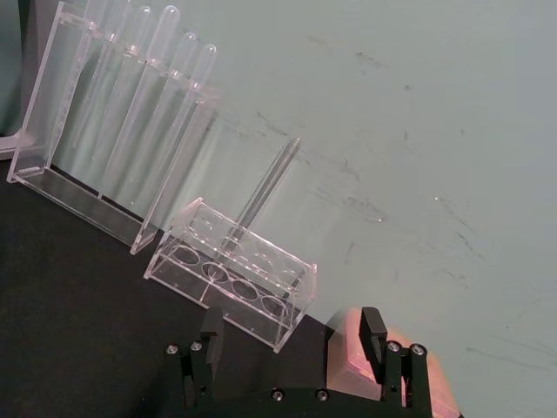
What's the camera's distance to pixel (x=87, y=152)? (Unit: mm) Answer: 411
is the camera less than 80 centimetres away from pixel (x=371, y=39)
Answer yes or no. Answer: yes
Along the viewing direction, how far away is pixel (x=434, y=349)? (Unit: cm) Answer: 42.0
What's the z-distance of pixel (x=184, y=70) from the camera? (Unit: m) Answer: 0.326
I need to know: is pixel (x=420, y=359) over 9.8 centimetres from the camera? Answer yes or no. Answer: yes
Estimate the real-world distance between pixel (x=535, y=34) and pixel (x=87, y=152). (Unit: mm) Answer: 484
